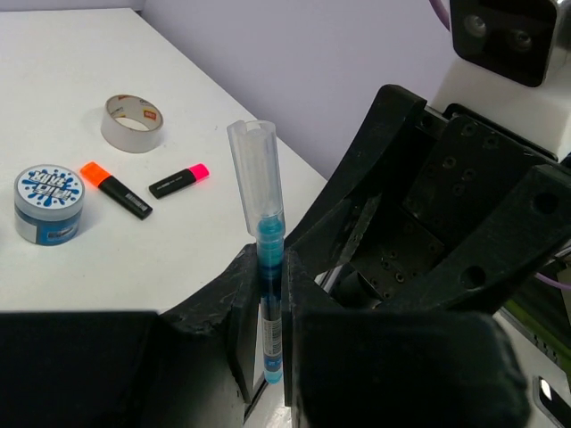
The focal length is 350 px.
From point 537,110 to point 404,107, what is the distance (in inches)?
1.91

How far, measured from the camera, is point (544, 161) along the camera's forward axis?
0.407 feet

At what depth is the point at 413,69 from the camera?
2.072 feet

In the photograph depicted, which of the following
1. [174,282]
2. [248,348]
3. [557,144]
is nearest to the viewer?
[248,348]

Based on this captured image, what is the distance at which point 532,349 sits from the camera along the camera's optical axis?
780 mm

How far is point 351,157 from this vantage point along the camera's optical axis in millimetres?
162

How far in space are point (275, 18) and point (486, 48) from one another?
25.98 inches

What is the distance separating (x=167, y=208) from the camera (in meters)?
0.514

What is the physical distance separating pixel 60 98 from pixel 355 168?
557mm

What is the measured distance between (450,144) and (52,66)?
65.1cm

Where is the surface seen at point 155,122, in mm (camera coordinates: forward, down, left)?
(567, -154, 211)

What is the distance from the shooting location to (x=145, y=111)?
572 millimetres

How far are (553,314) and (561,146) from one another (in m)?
3.283

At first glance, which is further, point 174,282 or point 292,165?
point 292,165

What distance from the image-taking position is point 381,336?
33 mm

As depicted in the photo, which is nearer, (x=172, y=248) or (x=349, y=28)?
(x=172, y=248)

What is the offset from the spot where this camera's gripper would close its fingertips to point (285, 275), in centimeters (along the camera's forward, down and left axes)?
(-4.0, 0.1, -0.6)

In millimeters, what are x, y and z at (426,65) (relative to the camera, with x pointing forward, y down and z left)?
(620, -271, -251)

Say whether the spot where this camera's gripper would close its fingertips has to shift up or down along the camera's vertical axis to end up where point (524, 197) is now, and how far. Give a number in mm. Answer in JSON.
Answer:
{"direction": "up", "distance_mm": 23}

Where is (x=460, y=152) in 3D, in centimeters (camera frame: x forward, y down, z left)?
(14.5, -2.7, -7.3)

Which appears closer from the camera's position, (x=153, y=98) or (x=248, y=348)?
(x=248, y=348)

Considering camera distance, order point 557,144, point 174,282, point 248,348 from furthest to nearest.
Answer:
point 174,282, point 557,144, point 248,348

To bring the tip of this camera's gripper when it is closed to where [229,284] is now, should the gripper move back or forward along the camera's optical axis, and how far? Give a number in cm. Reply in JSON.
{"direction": "back", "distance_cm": 4.9}

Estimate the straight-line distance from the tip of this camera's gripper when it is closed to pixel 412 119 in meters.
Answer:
0.085

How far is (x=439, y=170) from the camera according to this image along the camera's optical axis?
0.499 ft

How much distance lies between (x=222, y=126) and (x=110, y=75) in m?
0.216

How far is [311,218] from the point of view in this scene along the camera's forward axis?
15.9 cm
